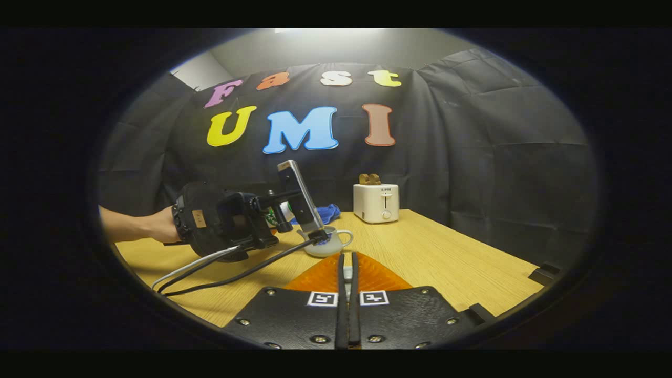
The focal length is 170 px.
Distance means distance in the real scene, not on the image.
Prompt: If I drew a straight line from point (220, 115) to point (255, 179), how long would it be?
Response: 0.544 m

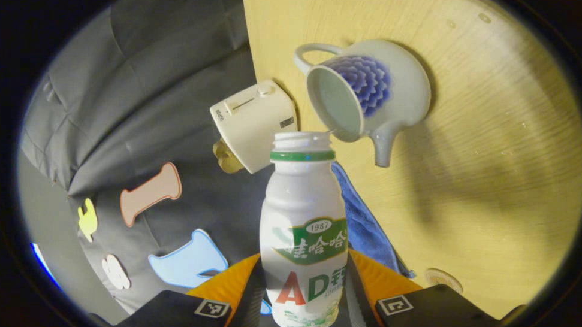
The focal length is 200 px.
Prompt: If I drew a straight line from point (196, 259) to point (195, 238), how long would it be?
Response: 0.078 m

